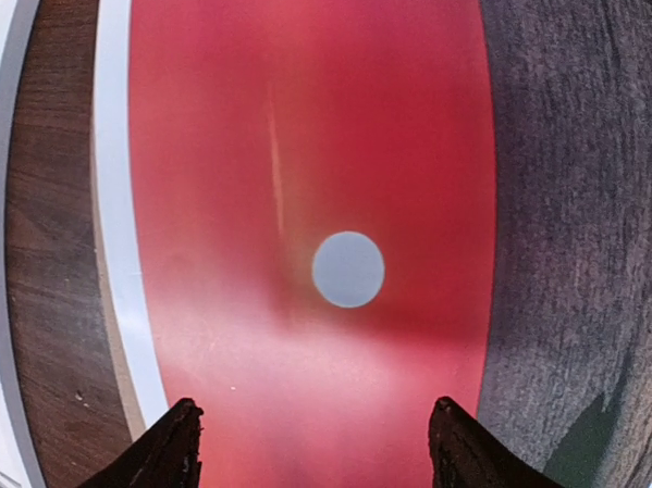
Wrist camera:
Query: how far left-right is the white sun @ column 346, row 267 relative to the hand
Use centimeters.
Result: Right 1.1 cm.
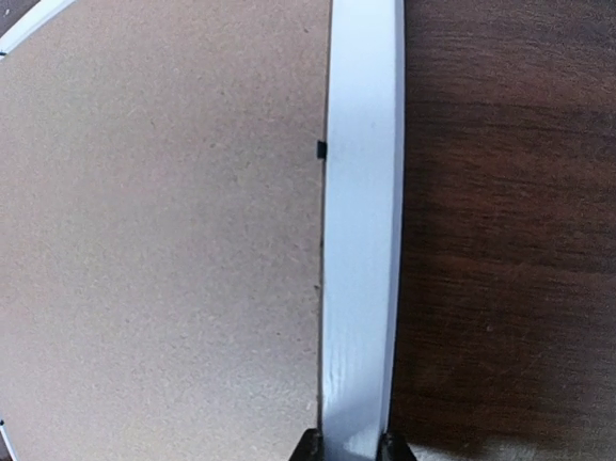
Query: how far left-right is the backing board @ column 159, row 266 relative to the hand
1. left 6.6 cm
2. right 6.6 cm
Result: 1.
